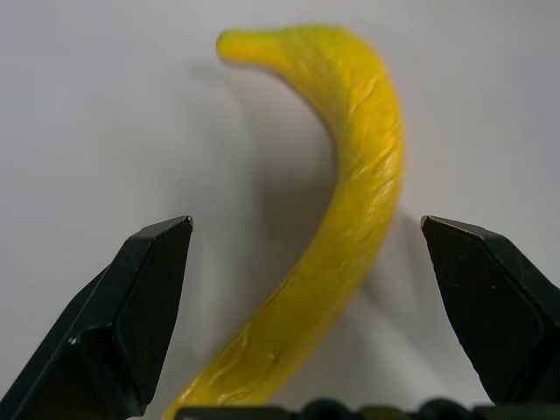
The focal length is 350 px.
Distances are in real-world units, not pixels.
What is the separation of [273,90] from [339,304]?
0.10 meters

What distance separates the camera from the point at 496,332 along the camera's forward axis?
0.227 ft

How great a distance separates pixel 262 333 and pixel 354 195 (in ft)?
0.15

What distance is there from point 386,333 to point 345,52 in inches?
3.75

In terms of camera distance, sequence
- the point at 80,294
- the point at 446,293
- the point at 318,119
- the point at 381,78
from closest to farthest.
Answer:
the point at 80,294, the point at 446,293, the point at 381,78, the point at 318,119

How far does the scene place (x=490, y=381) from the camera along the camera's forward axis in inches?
2.82

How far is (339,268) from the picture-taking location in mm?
96

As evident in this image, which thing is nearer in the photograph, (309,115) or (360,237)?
(360,237)

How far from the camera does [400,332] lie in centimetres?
11.0

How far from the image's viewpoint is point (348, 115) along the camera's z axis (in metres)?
0.11

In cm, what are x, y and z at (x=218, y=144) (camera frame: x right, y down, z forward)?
(-2.5, -2.7, 14.3)

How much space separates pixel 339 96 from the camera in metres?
0.12

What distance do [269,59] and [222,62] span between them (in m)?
0.03

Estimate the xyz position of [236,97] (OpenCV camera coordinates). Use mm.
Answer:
(-19, -49, 151)

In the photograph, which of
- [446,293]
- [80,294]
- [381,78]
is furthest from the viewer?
[381,78]

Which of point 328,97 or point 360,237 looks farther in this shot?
point 328,97

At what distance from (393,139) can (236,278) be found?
0.225 feet

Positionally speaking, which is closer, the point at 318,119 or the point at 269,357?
the point at 269,357

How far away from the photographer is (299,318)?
93 mm

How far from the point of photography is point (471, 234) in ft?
0.26

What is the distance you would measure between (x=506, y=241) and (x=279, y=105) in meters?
0.10

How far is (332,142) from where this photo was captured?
138mm

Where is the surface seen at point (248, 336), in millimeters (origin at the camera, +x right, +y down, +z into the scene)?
(-8, 34, 93)
